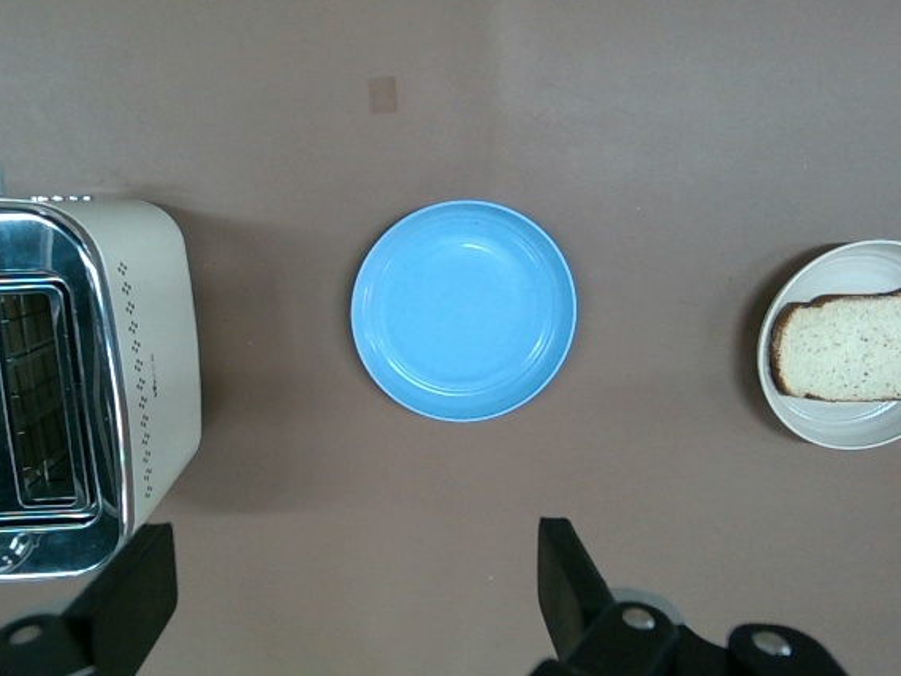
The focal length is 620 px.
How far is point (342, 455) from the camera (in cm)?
58.0
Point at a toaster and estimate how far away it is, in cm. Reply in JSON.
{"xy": [68, 287], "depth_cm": 36.5}
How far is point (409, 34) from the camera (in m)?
0.515
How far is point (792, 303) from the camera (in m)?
0.557
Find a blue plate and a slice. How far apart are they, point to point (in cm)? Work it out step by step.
Blue plate: pixel (463, 295), depth ≈ 54.9 cm
Slice: pixel (835, 344), depth ≈ 55.6 cm
Offset across the image ≈ 34.4 cm
Depth offset = 55.6 − 54.9 = 0.7 cm
Straight-line distance = √(offset across the image² + depth offset²) = √(34.4² + 0.7²) = 34.4 cm
